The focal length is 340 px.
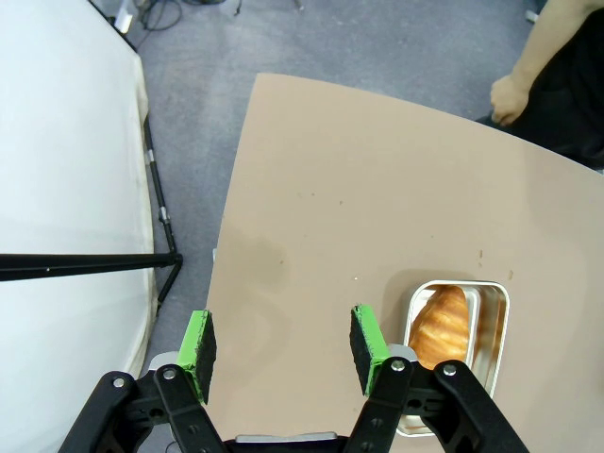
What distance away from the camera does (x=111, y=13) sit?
5.335 feet

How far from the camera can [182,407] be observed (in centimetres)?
8.2

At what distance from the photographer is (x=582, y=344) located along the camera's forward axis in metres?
0.382

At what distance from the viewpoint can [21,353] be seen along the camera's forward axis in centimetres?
66.4

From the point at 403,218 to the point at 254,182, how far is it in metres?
0.183

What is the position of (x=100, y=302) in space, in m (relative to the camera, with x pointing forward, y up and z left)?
(1.087, -0.248, 0.702)

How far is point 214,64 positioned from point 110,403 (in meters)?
1.841

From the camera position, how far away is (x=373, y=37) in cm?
161.4

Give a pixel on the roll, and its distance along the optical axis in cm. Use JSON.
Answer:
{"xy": [442, 327], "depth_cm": 33.4}

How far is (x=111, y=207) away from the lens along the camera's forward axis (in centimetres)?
124.4

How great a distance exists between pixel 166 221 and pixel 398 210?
1.350 m

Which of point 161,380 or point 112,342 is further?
point 112,342

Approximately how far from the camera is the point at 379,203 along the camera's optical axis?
399mm

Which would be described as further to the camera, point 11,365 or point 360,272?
point 11,365

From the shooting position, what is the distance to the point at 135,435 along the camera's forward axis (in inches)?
3.53

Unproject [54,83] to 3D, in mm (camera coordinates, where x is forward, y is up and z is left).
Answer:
(852, 495, 790)

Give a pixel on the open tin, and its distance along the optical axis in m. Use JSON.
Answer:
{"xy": [487, 328], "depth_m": 0.357}

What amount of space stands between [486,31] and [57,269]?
7.688 feet

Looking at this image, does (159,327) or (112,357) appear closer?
(112,357)
